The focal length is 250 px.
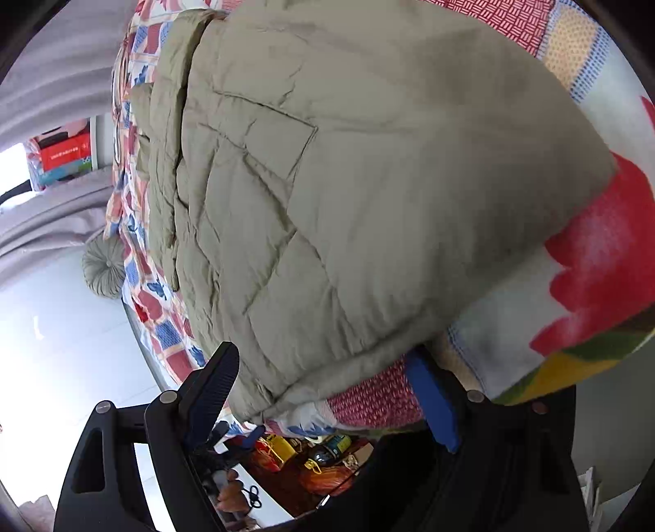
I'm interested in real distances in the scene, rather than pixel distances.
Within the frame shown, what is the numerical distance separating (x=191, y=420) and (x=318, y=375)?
0.087 m

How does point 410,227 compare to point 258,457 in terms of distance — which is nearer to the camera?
point 410,227

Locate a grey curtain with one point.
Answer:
[49,102]

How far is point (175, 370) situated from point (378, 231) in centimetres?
89.2

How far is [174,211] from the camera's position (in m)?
0.333

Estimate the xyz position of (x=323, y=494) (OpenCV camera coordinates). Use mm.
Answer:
(16, 1226, 1058)

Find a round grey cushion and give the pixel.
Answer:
[102, 266]

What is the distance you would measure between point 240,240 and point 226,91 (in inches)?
4.72

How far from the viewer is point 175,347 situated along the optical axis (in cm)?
75.6

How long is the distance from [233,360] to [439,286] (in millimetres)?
90

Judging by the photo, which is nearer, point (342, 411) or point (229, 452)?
point (342, 411)

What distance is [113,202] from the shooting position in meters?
0.767

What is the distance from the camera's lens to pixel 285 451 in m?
1.067

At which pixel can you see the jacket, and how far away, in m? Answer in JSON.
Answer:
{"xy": [368, 204], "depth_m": 0.086}

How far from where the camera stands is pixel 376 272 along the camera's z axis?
0.296ft

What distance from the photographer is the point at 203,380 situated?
0.080 m

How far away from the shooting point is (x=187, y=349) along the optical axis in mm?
740

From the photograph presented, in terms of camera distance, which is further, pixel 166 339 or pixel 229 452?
pixel 166 339

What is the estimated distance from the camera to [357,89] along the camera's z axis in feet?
0.245

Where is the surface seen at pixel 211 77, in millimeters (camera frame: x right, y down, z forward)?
(-97, -179, 154)
